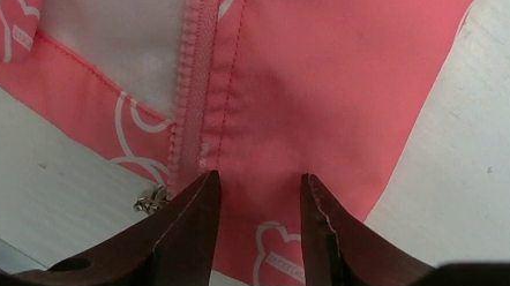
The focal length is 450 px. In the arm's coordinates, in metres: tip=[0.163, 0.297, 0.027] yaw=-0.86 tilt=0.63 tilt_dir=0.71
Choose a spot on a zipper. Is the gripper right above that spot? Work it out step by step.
Zipper: at (203, 24)
Going straight down, the gripper lands at: (260, 179)
Gap right in the image ≈ -0.018 m
Gap up in the image ≈ 0.051 m
Image right, in the arm's axes = (cos(yaw), sin(yaw)) = (cos(-0.86), sin(-0.86)) = (0.652, -0.758)
Image up, in the arm's axes = (-sin(yaw), cos(yaw)) = (0.758, 0.652)
Move = gap right × image right + gap up × image up = -0.018 × (0.652, -0.758) + 0.051 × (0.758, 0.652) = (0.027, 0.047) m
Goal = tip + move = (0.163, 0.297) + (0.027, 0.047) = (0.190, 0.344) m
Length of the move = √(0.027² + 0.047²) = 0.054 m
Lined up (within 0.02 m)? 0.054 ≥ 0.02, so no
